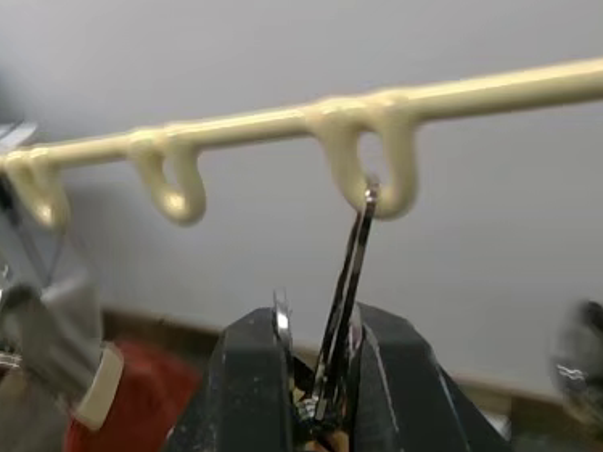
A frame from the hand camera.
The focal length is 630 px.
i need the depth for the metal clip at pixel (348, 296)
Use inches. About 3.9 inches.
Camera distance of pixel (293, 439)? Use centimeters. 6.6 centimeters or so.
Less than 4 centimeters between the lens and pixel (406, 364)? nope
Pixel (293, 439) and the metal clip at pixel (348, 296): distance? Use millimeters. That's roughly 37 millimeters.
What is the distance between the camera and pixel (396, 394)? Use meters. I'd say 0.073 meters.
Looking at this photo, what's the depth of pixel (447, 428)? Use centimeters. Its depth is about 6.9 centimeters.
